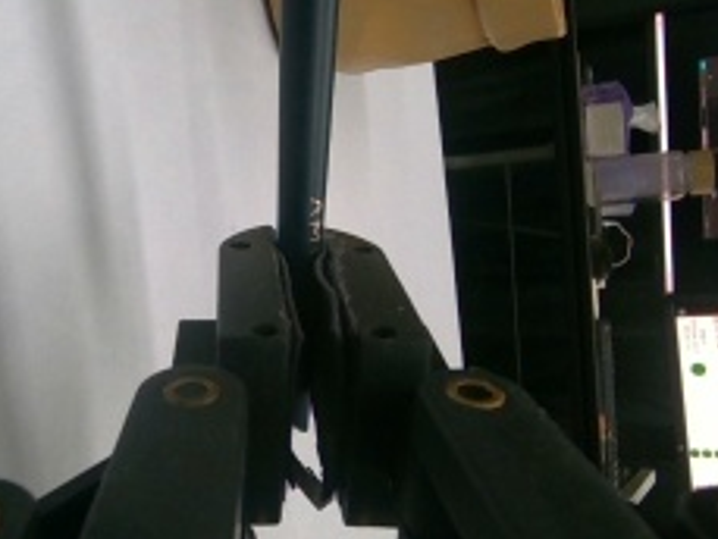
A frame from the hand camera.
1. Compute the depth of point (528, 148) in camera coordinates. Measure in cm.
162.6 centimetres
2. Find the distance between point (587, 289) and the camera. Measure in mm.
1130 millimetres
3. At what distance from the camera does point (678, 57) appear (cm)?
147.5 centimetres
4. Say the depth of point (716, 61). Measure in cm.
145.8 centimetres
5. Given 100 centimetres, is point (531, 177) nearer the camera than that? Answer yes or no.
no
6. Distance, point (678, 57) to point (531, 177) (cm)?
35.6 centimetres
